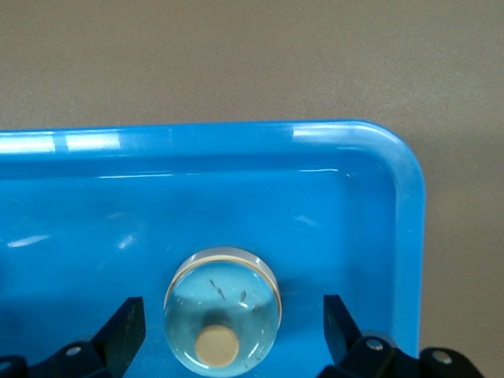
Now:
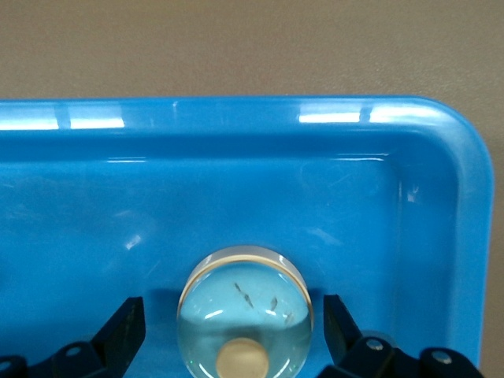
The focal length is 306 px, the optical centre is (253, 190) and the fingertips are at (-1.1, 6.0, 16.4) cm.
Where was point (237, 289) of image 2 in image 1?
[212, 285]
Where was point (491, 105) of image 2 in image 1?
[432, 120]
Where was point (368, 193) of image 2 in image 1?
[327, 199]
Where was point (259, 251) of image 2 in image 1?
[233, 251]
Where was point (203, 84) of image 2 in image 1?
[181, 108]
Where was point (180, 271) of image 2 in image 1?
[168, 269]
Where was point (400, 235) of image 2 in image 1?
[354, 234]
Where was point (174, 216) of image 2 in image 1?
[161, 223]
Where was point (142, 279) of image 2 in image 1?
[135, 275]
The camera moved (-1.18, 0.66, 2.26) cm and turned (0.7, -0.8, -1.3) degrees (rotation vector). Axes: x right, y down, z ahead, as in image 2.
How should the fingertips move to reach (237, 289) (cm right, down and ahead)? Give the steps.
In image 1: (212, 285)
Lens distortion: small
Corrected for the turn = (212, 285) rotated by (-0.7, 0.8, 1.3) degrees = (214, 288)
Disparity in x = 214 - 237 = -23 px
Pixels from centre = 214 - 253 = -39 px
Depth = (focal length * move right - pixels from centre * move ahead) / disparity = (306 * (-1.18) - (-39) * 2.26) / (-23) = (-361.08 - (-88.14)) / (-23) = -272.94 / (-23) = 11.9 cm
Right of the camera = (x - centre x) * depth / focal length = (237 - 253) * 11.9 / 306 = -0.6 cm
Down from the camera = (y - centre y) * depth / focal length = (289 - 190) * 11.9 / 306 = 3.9 cm
Offset = (right, down, depth) - fingertips = (-0.6, 3.9, 11.9) - (-1.1, 6.0, 16.4) = (0.5, -2.1, -4.5) cm
Between the fingers? no
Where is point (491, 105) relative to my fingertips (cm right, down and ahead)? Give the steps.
In image 1: (432, 120)
Lens distortion: small
Corrected for the turn = (432, 120) rotated by (-0.7, 0.8, 1.3) degrees = (439, 128)
Disparity in x = 439 - 491 = -52 px
Pixels from centre = 439 - 253 = 186 px
Depth = (focal length * move right - pixels from centre * move ahead) / disparity = (306 * (-1.18) - 186 * 2.26) / (-52) = (-361.08 - 420.36) / (-52) = -781.44 / (-52) = 15.0 cm
Right of the camera = (x - centre x) * depth / focal length = (491 - 253) * 15.0 / 306 = 11.7 cm
Down from the camera = (y - centre y) * depth / focal length = (105 - 190) * 15.0 / 306 = -4.2 cm
Offset = (right, down, depth) - fingertips = (11.7, -4.2, 15.0) - (-1.1, 6.0, 16.4) = (12.8, -10.2, -1.4) cm
Between the fingers? no
